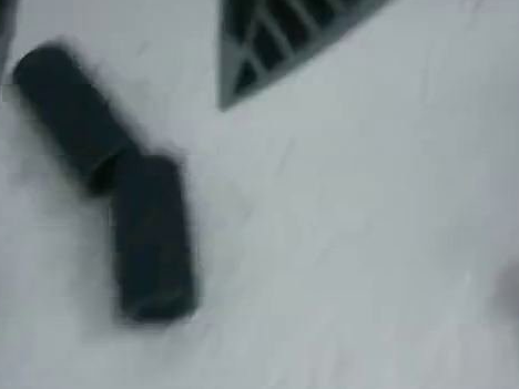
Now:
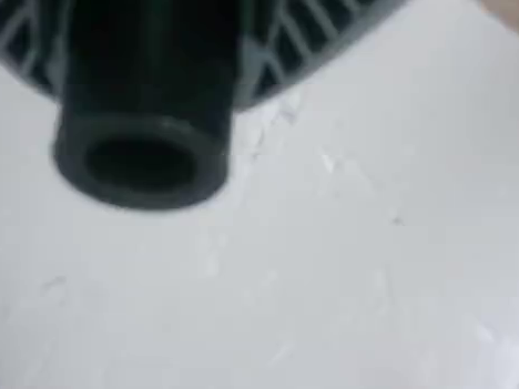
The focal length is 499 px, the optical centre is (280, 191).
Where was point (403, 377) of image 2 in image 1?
out of view
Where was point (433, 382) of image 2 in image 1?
out of view
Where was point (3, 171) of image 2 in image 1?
out of view
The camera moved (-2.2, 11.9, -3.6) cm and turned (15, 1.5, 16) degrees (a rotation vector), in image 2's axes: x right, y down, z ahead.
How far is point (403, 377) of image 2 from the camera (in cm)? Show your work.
Same point in image 1: out of view, so can't triangulate
Depth ≈ 26.3 cm
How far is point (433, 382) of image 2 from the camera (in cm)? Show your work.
Same point in image 1: out of view, so can't triangulate
Depth ≈ 26.5 cm
